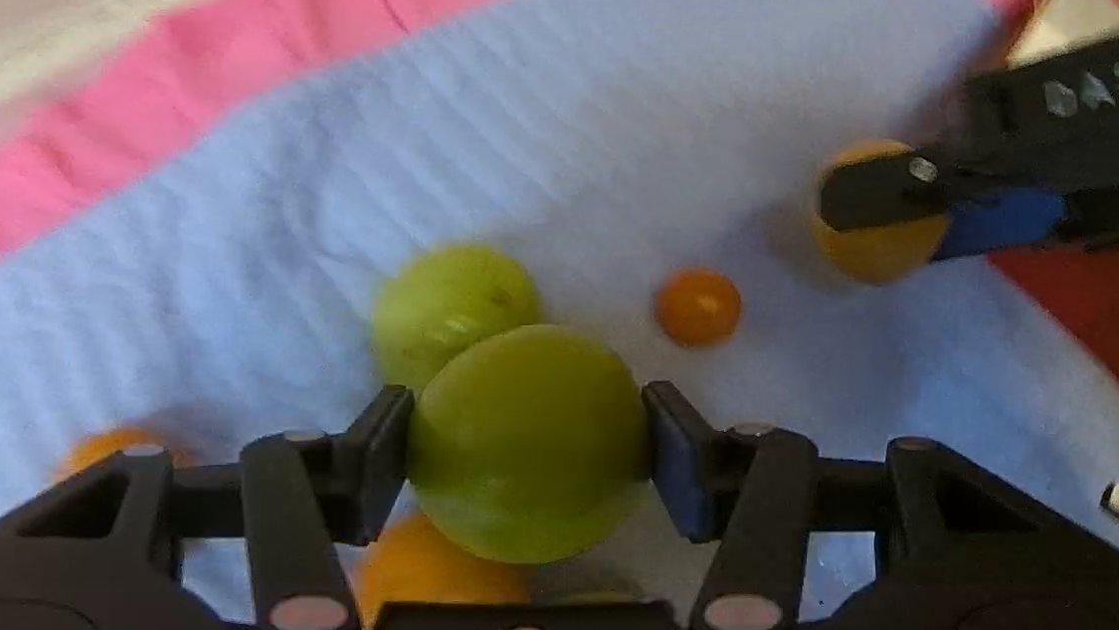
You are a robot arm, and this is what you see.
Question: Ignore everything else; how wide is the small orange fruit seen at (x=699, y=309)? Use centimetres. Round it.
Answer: 3

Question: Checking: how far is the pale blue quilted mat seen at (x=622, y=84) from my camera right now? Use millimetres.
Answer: 300

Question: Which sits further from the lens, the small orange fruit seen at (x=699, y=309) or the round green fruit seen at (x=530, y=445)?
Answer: small orange fruit

